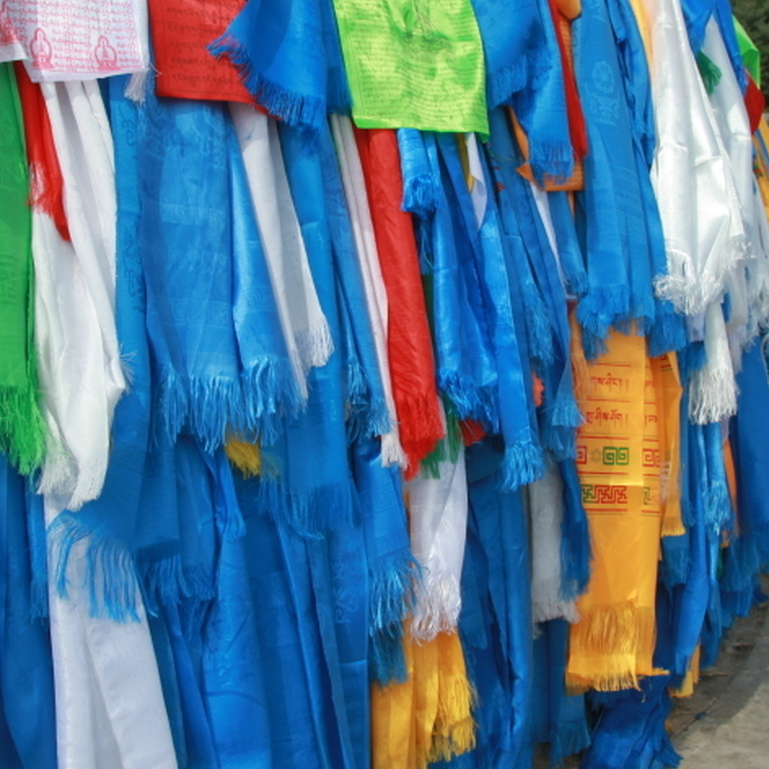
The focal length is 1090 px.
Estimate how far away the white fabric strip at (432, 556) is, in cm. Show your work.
Endpoints: (439, 463), (445, 632)
Actual size ≈ 34.6 cm
Apparent size = √((445 - 439)² + (632 - 463)²) = 169 px
Depth = focal length × actual size / apparent size = 1090 × 34.6 / 169 = 223.2 cm
